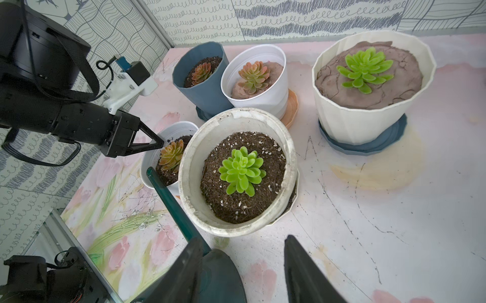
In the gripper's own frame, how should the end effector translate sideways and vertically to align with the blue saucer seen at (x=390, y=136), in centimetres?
25.0 cm to the right, then 2.3 cm down.
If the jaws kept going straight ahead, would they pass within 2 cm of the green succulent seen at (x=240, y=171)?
Nope.
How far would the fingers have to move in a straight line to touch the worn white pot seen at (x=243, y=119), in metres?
Around 0.180 m.
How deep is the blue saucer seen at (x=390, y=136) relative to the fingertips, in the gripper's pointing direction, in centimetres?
Around 20.3 cm.
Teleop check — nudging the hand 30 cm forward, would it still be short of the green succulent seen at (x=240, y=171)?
Nope.
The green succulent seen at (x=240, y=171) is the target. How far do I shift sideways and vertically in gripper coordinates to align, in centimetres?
0.2 cm to the left, then 3.7 cm down.
